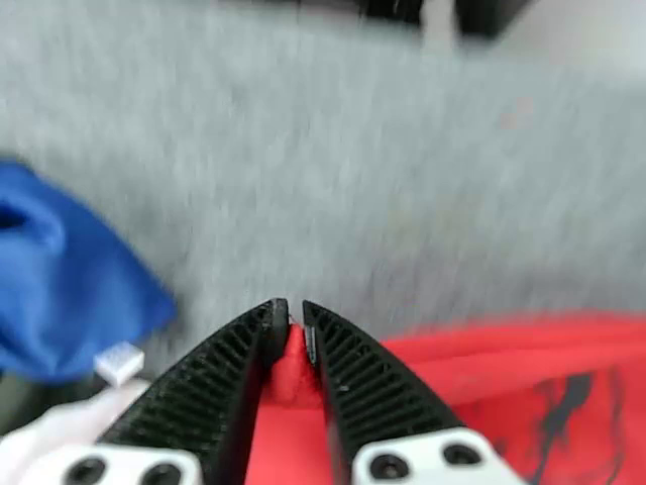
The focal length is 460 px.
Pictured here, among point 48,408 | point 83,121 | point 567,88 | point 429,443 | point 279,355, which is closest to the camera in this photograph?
point 429,443

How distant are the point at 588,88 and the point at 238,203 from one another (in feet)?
0.830

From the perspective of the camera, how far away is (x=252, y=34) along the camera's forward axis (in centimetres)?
29.2

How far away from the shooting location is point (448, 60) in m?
0.304

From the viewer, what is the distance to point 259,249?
0.832 feet

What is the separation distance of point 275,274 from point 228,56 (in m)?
0.140

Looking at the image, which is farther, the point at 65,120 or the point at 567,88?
the point at 567,88

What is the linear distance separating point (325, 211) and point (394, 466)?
0.197 m

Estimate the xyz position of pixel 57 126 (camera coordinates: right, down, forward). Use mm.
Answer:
(-143, -61, 259)

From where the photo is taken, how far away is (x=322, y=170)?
0.271 metres

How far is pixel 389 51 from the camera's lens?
30.0 cm

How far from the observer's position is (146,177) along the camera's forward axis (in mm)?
257

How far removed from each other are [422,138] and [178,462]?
0.249m

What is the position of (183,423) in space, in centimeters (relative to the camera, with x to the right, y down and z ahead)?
(-2.3, 3.4, 8.4)

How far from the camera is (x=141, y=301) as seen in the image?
226mm

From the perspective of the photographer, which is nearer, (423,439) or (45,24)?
(423,439)

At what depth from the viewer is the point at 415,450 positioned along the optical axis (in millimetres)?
74
